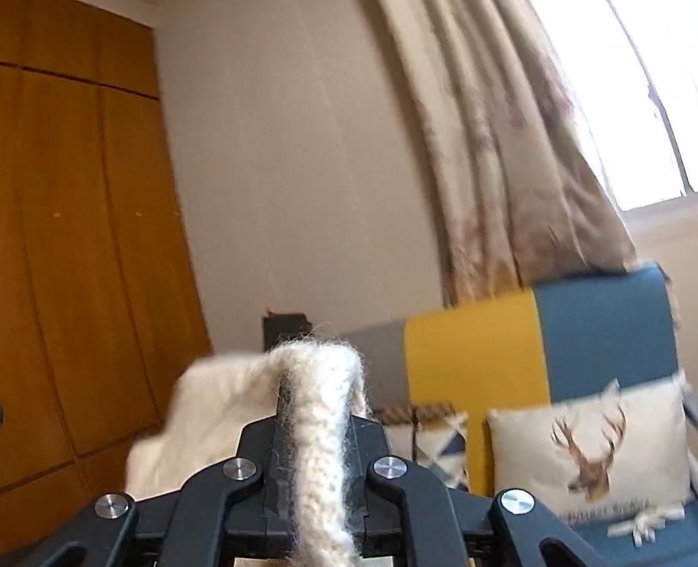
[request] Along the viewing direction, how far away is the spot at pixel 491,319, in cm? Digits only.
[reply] 108.2
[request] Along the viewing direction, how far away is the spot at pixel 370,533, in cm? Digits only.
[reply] 6.9
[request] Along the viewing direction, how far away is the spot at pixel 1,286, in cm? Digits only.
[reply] 91.6
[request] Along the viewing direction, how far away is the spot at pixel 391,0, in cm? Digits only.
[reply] 115.5
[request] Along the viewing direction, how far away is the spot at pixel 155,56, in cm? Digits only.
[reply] 178.7
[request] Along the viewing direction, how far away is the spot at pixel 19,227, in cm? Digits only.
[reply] 100.6
